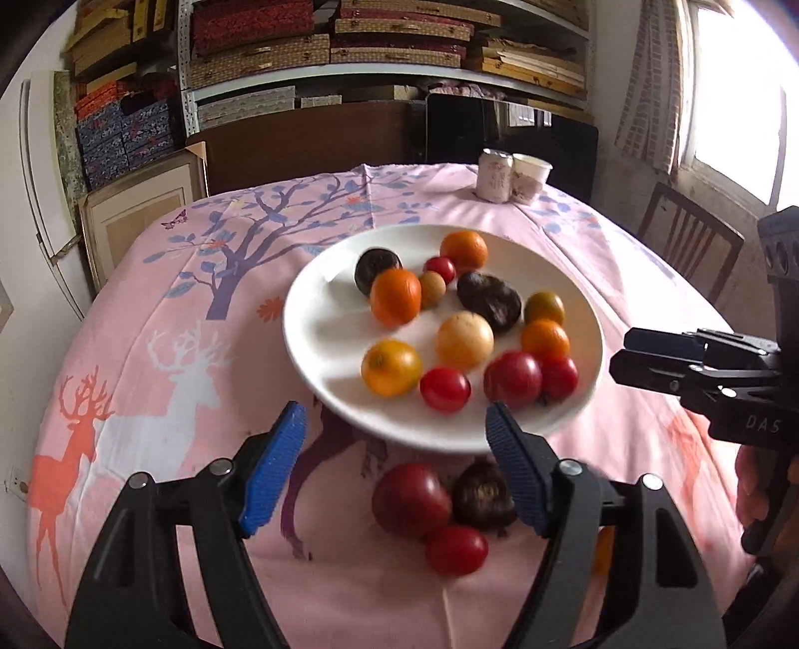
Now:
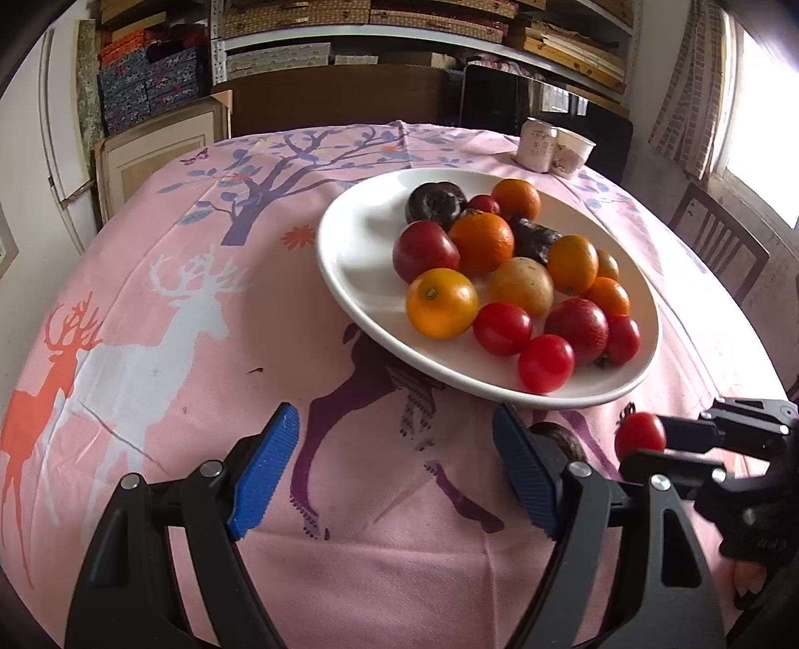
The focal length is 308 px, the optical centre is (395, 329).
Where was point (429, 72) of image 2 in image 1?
[392, 106]
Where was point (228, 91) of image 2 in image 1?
[202, 143]
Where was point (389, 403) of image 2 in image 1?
[352, 453]
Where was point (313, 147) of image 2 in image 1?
[282, 205]
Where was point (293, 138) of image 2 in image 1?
[264, 196]
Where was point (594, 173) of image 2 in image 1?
[556, 192]
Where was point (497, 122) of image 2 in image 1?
[464, 146]
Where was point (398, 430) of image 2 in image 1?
[359, 473]
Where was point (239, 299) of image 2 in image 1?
[226, 373]
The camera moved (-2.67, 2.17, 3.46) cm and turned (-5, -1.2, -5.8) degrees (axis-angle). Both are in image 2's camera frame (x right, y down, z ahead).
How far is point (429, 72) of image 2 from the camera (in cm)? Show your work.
In image 1: (392, 106)
Lens distortion: too large to triangulate
Depth ≈ 85.8 cm
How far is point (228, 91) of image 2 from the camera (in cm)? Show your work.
In image 1: (202, 143)
Lens distortion: too large to triangulate
Depth ≈ 72.8 cm
